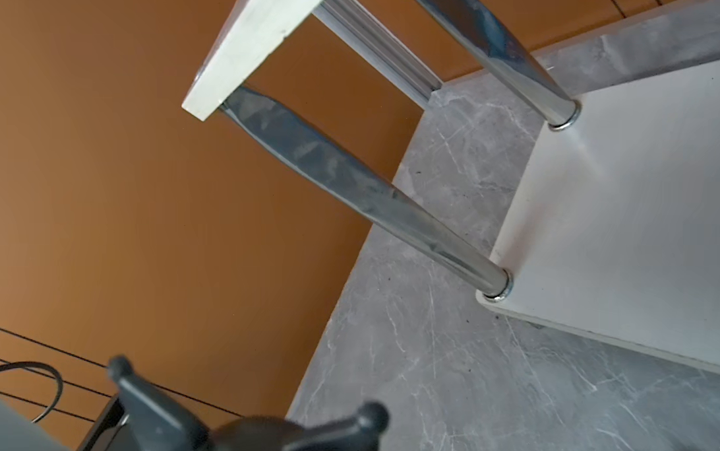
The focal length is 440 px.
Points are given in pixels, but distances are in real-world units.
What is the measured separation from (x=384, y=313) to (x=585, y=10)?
0.428m

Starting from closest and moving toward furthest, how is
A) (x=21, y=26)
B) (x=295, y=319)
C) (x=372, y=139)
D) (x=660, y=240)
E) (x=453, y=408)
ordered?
(x=660, y=240) < (x=453, y=408) < (x=21, y=26) < (x=295, y=319) < (x=372, y=139)

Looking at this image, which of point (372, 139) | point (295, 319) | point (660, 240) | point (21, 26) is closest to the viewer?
point (660, 240)

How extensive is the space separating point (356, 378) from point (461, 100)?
1.387ft

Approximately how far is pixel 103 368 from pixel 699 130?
2.314 ft

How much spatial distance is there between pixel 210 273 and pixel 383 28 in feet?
1.547

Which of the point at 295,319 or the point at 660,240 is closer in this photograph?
the point at 660,240

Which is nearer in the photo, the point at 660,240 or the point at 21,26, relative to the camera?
the point at 660,240

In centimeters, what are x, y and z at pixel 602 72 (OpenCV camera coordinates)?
(25.9, -15.3, 50.6)

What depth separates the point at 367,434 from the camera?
0.215ft

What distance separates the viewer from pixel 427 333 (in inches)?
20.71

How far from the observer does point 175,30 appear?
63.3 centimetres

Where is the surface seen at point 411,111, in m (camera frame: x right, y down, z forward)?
(0.090, -0.195, 0.838)

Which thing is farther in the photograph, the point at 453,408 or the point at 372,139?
the point at 372,139

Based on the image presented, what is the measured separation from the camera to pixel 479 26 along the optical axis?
36.7 cm

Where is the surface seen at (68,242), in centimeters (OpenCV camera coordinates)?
(-39.7, 2.2, 57.7)

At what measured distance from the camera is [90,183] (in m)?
0.587

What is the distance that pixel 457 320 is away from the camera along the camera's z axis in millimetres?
501

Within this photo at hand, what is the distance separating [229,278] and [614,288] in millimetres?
530

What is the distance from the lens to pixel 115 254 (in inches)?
23.79

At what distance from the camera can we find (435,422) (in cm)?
45.6

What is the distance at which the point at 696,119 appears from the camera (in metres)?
0.322

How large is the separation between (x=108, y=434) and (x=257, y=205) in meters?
0.576
